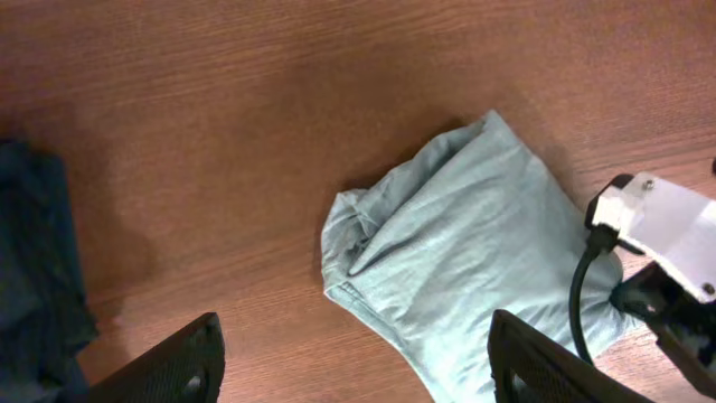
Question: To point the jaws dead-on at the dark navy fabric garment at x=48, y=329, how much should they move horizontally and vertically in the tool frame? Measure in m. Tell me briefly.
Answer: Go 0.208 meters to the left and 0.111 meters down.

Question: How far should the hand move laterally to line up with the cloth at x=453, y=244? Measure in m. Tell me briefly.
Answer: Approximately 0.075 meters to the right.

Question: How far does the TCP still need to travel forward to reach the level of the cloth at x=453, y=244? Measure in m. Tell me briefly.
Answer: About 0.173 meters.

Question: Please tell me the depth of the dark navy fabric garment at x=48, y=329 as seen from the camera. Measure in m. Tell me briefly.
Answer: It's about 0.241 meters away.

